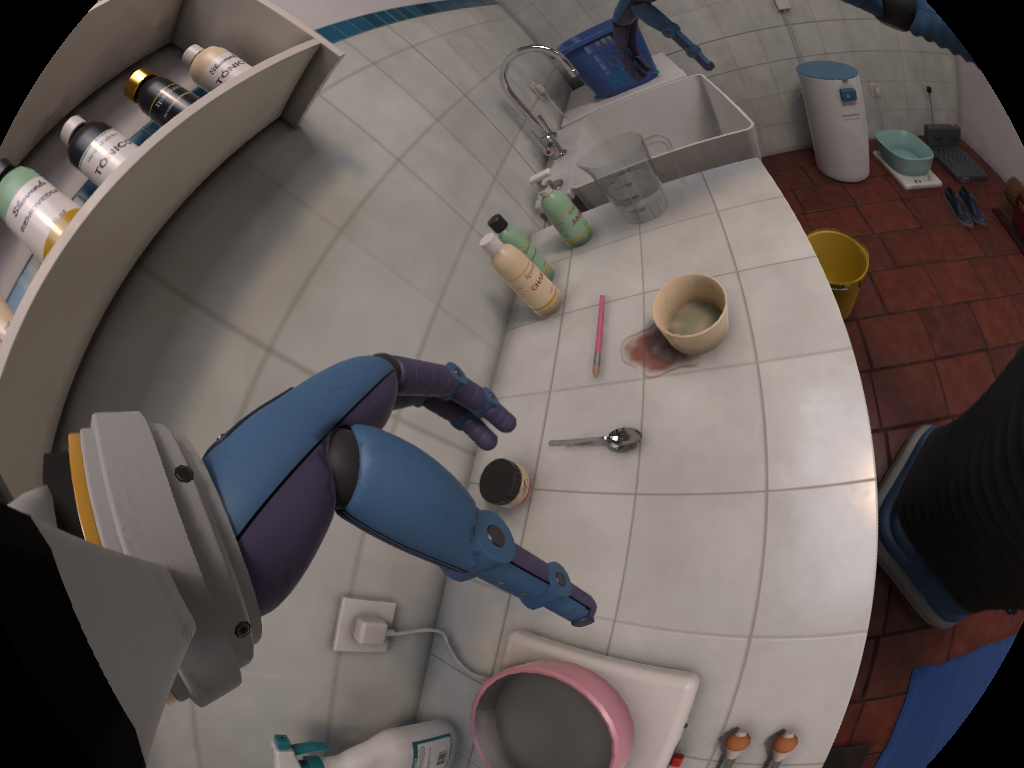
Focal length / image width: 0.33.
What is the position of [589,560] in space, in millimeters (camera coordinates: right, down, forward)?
(91, 207, 354)

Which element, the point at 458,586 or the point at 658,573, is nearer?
the point at 658,573

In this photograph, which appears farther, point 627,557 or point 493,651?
point 493,651

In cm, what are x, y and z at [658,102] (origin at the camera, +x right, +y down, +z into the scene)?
(50.7, -97.4, 81.4)

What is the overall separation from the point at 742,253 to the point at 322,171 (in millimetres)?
629

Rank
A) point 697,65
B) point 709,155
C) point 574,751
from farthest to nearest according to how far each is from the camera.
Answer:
1. point 697,65
2. point 709,155
3. point 574,751

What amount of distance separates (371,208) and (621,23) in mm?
469

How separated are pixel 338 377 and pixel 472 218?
0.625 m

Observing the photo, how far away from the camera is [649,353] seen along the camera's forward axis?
43.2 centimetres

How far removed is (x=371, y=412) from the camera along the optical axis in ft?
0.326

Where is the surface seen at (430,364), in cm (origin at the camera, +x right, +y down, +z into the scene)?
(-3.9, -0.9, 16.1)

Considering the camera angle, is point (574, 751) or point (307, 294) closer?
point (574, 751)

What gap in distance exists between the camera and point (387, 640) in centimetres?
36.0

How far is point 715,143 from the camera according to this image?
1.667 feet

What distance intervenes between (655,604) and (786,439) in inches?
8.68

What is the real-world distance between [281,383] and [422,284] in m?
0.272

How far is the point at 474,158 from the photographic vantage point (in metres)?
0.654

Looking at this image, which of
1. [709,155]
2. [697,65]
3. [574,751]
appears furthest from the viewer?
[697,65]

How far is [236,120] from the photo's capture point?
8.22 inches

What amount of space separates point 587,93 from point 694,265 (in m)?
1.370

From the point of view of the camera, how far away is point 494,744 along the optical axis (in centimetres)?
23.5

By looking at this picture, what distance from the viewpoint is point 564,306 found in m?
0.585

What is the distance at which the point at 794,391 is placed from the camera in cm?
28.3
